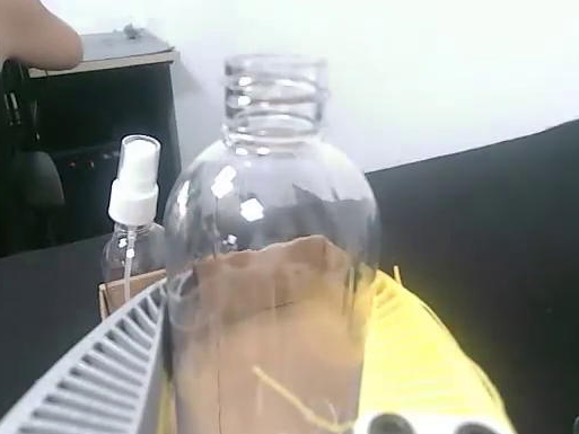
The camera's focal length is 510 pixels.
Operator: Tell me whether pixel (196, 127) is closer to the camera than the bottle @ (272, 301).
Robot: No.
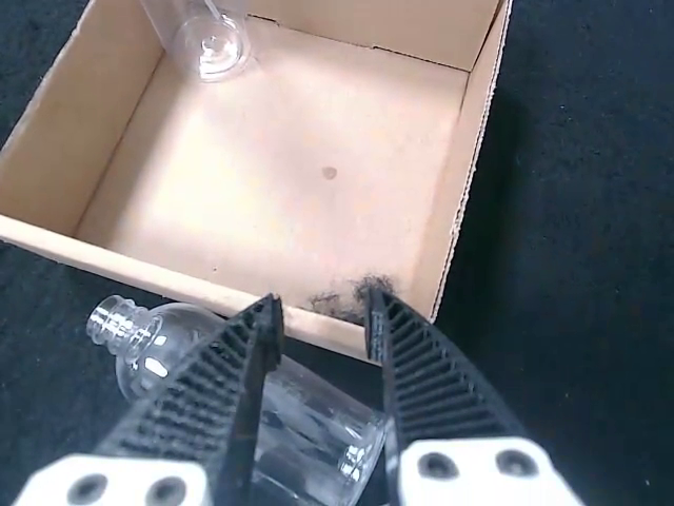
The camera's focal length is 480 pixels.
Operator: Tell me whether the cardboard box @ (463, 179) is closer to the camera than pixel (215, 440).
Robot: No.
